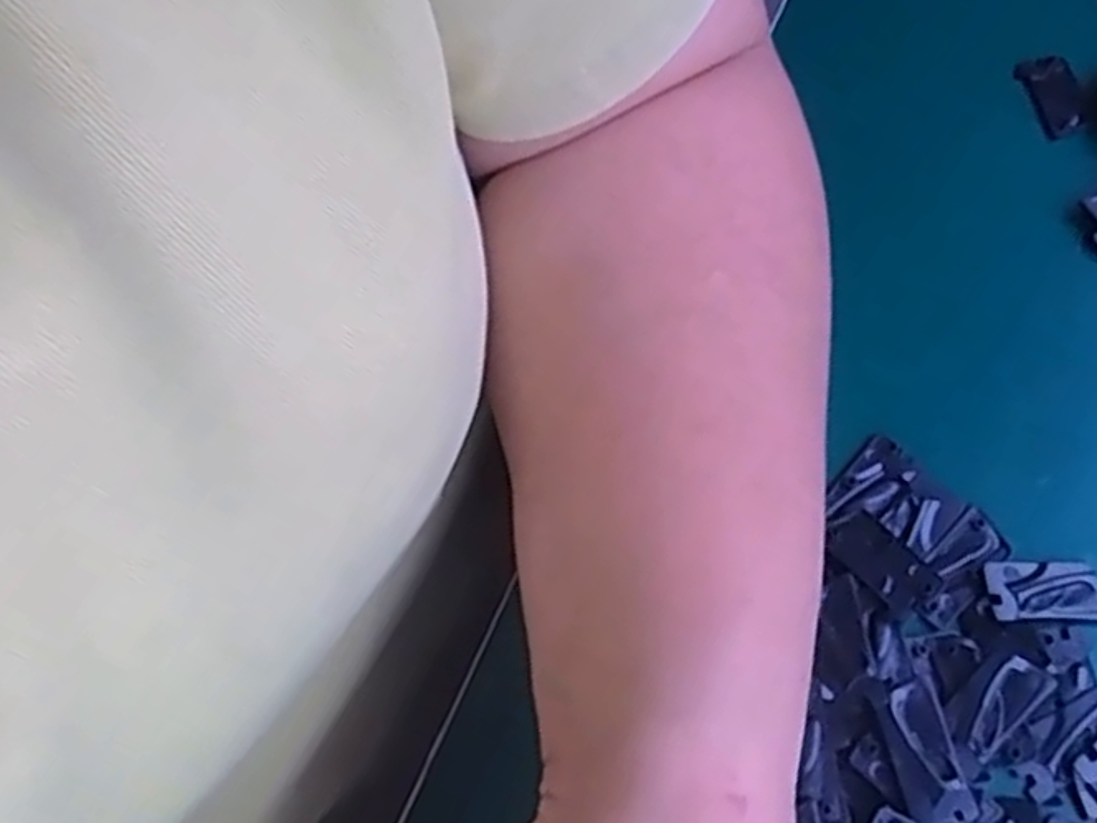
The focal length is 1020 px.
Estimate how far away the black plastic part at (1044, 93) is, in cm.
35.9
